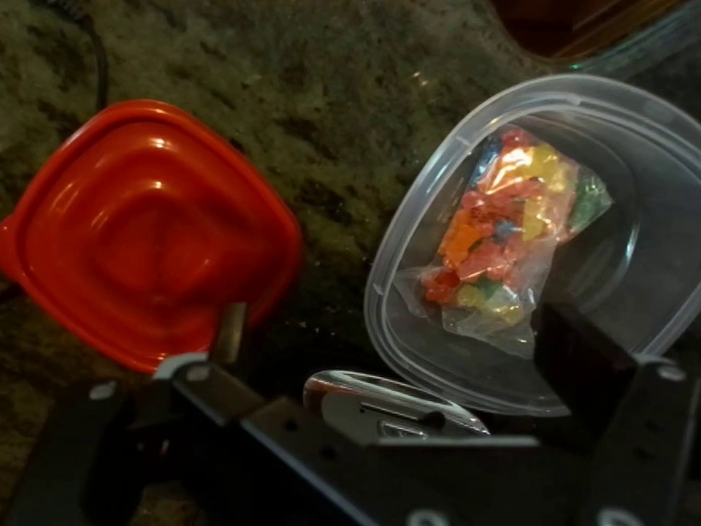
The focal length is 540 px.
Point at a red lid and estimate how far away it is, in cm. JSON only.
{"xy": [150, 226], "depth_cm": 32.6}
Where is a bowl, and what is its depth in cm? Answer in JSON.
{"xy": [679, 241], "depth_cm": 26.9}
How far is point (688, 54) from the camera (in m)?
0.298
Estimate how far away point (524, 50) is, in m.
0.298
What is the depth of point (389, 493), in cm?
7.3
